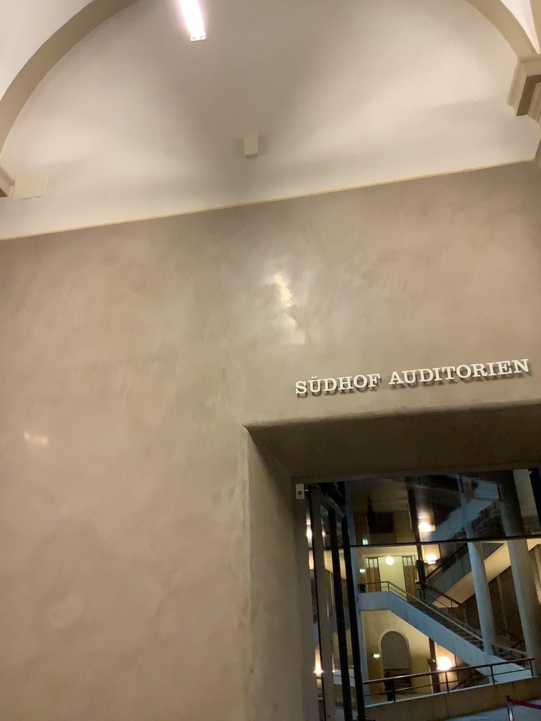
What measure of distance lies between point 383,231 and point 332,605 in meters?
2.28

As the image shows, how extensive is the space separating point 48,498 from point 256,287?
5.53 feet

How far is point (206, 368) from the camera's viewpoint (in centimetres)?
346

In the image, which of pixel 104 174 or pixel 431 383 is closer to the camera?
pixel 431 383

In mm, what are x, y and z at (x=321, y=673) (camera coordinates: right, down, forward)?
(294, 1815, 3404)

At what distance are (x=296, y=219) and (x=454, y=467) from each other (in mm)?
1792

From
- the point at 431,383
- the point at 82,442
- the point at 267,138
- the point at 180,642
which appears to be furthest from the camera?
the point at 267,138

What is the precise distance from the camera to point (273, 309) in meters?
3.53

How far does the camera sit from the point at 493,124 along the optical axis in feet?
12.3

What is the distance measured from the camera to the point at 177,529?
3115 millimetres

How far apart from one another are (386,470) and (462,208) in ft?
5.33

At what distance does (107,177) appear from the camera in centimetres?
418

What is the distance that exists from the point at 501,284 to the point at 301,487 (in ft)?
5.45

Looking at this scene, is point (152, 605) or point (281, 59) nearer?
point (152, 605)

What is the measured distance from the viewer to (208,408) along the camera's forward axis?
3.36m

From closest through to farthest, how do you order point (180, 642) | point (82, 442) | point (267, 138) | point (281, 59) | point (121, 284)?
point (180, 642) → point (82, 442) → point (121, 284) → point (267, 138) → point (281, 59)

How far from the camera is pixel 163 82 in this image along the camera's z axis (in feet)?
14.6

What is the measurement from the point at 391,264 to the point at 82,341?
1.92 m

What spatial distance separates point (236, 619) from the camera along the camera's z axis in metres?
2.88

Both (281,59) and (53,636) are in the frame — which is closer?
(53,636)

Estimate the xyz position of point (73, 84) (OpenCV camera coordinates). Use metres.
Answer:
(-1.52, -2.08, 4.64)

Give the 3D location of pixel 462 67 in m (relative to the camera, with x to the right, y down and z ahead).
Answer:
(1.27, -1.89, 3.97)

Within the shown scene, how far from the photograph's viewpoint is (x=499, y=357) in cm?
317
